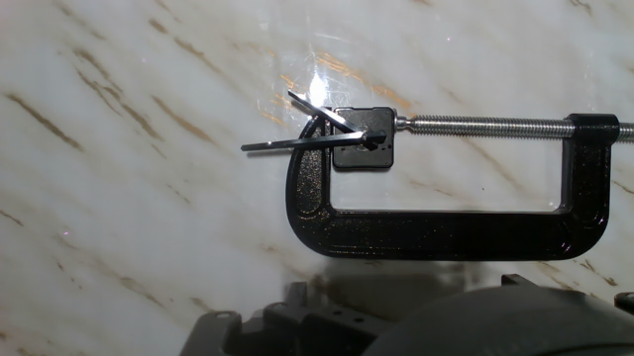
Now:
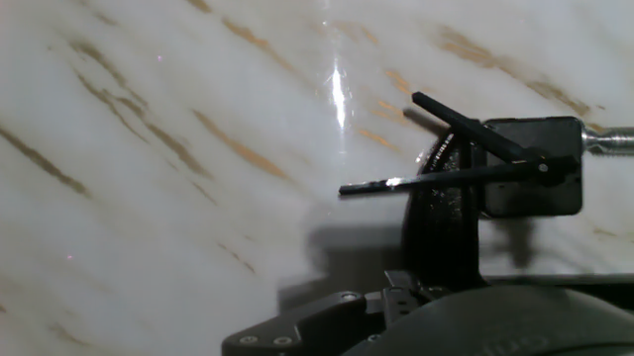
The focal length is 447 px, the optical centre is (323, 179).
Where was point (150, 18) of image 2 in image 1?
[126, 35]
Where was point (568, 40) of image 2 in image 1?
[396, 58]
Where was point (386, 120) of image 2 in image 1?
[279, 106]
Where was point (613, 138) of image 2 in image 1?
[415, 122]
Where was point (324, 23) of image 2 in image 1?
[240, 42]
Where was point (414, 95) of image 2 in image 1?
[289, 90]
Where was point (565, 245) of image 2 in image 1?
[392, 191]
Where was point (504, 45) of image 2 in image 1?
[356, 61]
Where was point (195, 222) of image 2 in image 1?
[152, 169]
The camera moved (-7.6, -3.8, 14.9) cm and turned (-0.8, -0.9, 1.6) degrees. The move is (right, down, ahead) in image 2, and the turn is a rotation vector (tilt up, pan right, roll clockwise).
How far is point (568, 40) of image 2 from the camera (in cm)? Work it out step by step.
In image 1: (396, 58)
Lens distortion: small
Without the rotation = (396, 58) rotated by (0.8, 0.9, -1.6) degrees = (400, 49)
Parallax in x = 400 − 568 = -168 px
Pixels from centre = 400 − 323 = 77 px
Depth = (focal length × move right − pixels from centre × move ahead) ÷ parallax = (447 × (-7.6) − 77 × 14.9) ÷ (-168) = (-3397.2 − 1147.3) ÷ (-168) = -4544.5 ÷ (-168) = 27.1 cm
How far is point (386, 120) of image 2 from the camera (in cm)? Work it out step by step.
In image 1: (279, 106)
Lens distortion: small
Without the rotation = (279, 106) rotated by (0.8, 0.9, -1.6) degrees = (284, 101)
Parallax in x = 284 − 386 = -102 px
Pixels from centre = 284 − 323 = -39 px
Depth = (focal length × move right − pixels from centre × move ahead) ÷ parallax = (447 × (-7.6) − (-39) × 14.9) ÷ (-102) = (-3397.2 − (-581.1)) ÷ (-102) = -2816.1 ÷ (-102) = 27.6 cm
